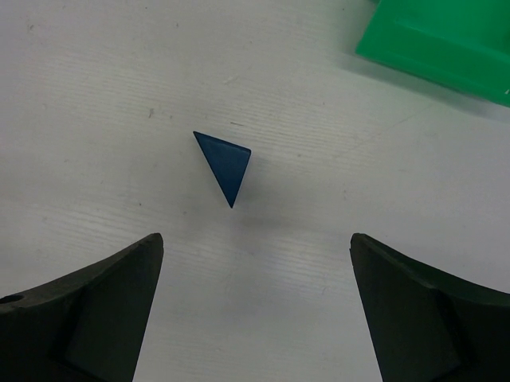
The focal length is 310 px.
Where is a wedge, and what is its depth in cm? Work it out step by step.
Position in the image: (225, 165)
Opposite edges: (212, 170), (250, 151)
Apparent size = √((250 - 212)² + (170 - 151)²) = 42 px
Actual size ≈ 2.7 cm
Depth = focal length · actual size / apparent size = 310 · 2.7 / 42 = 19.9 cm
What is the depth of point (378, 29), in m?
0.188
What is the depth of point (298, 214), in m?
0.234
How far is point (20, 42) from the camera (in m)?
0.219
